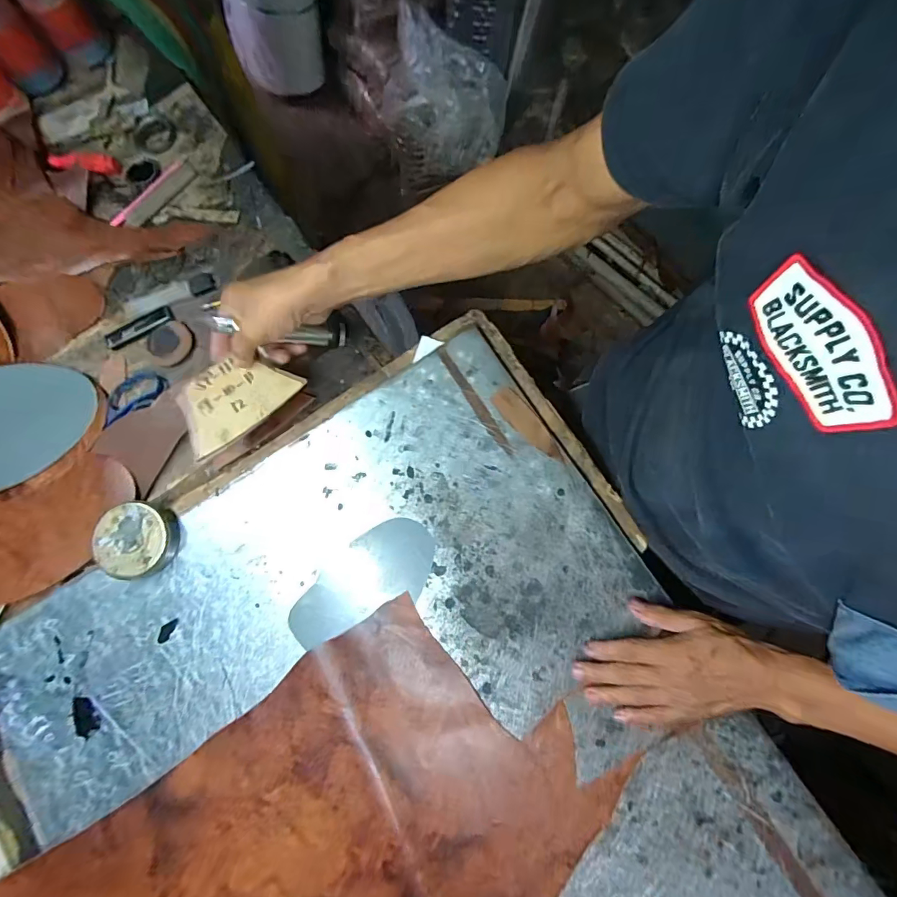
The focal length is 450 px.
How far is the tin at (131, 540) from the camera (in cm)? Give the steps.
Edges: (92, 540), (181, 540)
True span ≈ 9.3 cm
Span in the image = 181 − 92 = 89 px
Distance = focal length × true span ÷ span in the image = 450 × 9.3 ÷ 89 = 47.0 cm
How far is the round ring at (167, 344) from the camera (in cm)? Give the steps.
Edges: (144, 344), (195, 344)
True span ≈ 6.1 cm
Span in the image = 195 − 144 = 51 px
Distance = focal length × true span ÷ span in the image = 450 × 6.1 ÷ 51 = 53.8 cm
